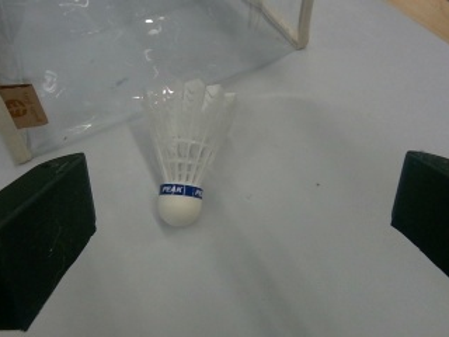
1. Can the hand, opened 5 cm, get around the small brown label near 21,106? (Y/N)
Y
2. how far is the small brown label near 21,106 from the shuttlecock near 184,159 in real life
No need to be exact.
10 cm
